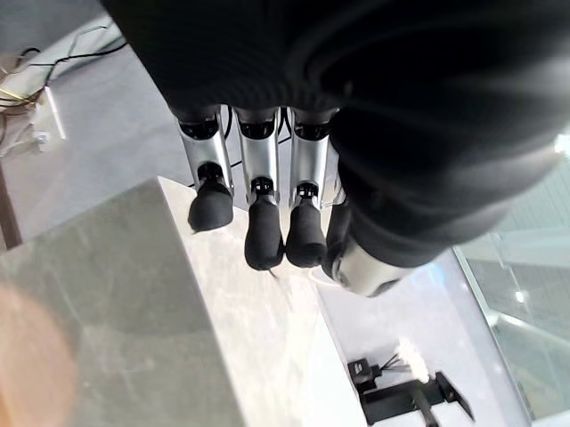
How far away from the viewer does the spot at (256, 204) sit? Approximately 14.9 cm
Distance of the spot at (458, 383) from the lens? Approximately 60.5 cm
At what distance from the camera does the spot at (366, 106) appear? Approximately 6.2 cm
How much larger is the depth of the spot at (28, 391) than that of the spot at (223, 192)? Approximately 6.4 cm
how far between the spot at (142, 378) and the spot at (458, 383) Approximately 66.6 cm
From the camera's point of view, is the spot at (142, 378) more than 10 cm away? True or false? True
